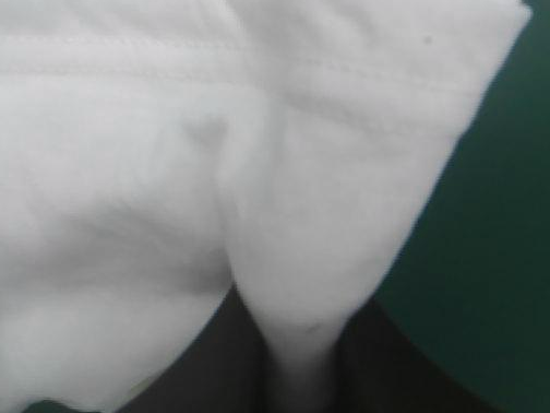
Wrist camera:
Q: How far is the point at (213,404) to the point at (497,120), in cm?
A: 12.9 cm
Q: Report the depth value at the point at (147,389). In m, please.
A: 0.076 m
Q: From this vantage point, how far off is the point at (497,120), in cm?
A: 16.2 cm
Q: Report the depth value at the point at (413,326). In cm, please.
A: 19.2 cm
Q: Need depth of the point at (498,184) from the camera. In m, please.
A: 0.169 m
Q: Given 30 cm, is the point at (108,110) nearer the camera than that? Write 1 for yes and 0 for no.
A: 1
